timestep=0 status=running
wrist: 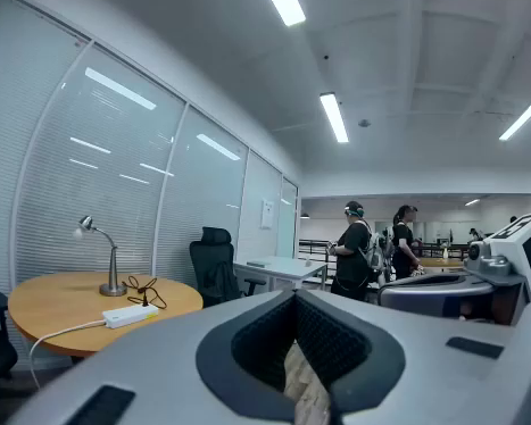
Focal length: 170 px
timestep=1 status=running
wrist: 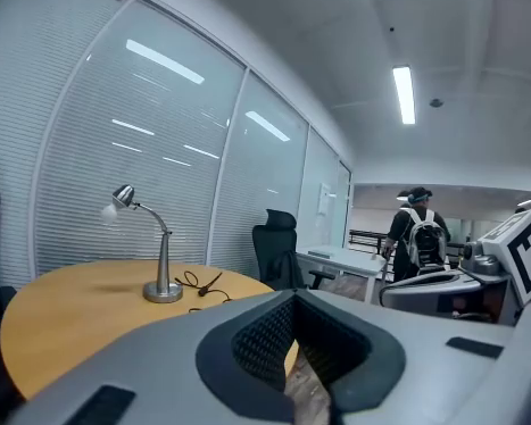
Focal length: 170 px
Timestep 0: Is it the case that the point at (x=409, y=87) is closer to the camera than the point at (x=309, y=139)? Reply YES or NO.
YES.
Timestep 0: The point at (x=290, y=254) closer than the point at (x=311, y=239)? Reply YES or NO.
YES.
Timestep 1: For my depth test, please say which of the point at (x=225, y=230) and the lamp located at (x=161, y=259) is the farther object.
The point at (x=225, y=230).
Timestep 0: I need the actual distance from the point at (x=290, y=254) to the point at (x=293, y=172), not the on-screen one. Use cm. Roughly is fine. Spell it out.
One hundred ninety-four centimetres.
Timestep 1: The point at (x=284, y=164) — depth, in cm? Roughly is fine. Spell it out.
One hundred seventy-nine centimetres.
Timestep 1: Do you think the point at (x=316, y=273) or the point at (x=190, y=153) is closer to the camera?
The point at (x=190, y=153).
